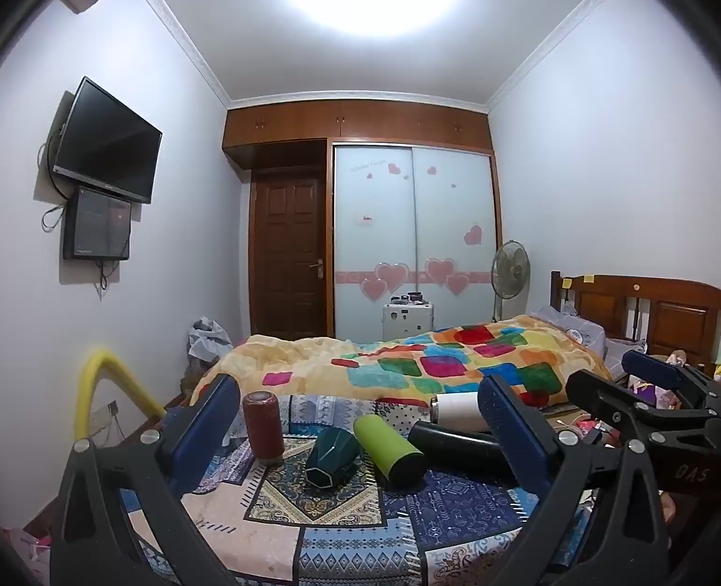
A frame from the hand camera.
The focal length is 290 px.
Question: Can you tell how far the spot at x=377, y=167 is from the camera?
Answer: around 230 centimetres

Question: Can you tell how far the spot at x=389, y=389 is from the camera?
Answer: around 77 centimetres

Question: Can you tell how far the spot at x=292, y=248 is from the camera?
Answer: around 289 centimetres

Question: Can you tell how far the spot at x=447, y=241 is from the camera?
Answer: around 234 centimetres

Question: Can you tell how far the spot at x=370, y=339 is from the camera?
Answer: around 238 centimetres

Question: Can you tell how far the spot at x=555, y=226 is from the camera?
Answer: around 156 centimetres

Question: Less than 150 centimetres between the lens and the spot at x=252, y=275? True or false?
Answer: false

